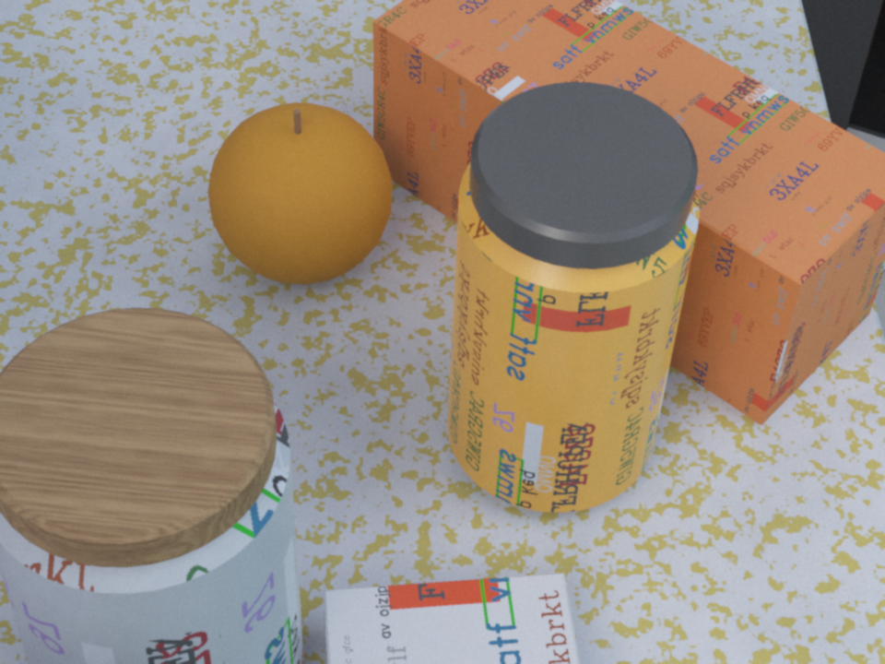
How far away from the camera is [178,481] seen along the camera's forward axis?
0.450 m

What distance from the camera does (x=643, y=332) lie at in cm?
53.5

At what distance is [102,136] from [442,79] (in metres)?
0.158

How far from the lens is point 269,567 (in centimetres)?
48.2

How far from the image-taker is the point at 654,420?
0.591 meters

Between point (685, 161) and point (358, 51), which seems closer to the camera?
point (685, 161)

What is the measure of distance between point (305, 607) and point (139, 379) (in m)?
0.139

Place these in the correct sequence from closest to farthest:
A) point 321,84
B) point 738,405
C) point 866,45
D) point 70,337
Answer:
point 70,337, point 738,405, point 321,84, point 866,45

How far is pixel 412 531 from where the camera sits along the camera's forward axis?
60.0 cm

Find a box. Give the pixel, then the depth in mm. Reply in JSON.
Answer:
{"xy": [755, 179], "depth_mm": 603}

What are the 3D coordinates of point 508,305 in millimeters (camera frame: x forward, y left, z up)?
(527, -20, 8)

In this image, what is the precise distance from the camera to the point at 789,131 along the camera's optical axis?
61.8 cm

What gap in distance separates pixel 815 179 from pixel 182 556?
269 millimetres

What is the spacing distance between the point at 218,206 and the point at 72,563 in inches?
8.49

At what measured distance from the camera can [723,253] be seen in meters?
0.591

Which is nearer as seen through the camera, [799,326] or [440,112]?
[799,326]

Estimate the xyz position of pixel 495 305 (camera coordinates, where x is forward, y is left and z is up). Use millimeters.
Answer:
(532, -16, 8)

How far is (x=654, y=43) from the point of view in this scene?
0.646 meters
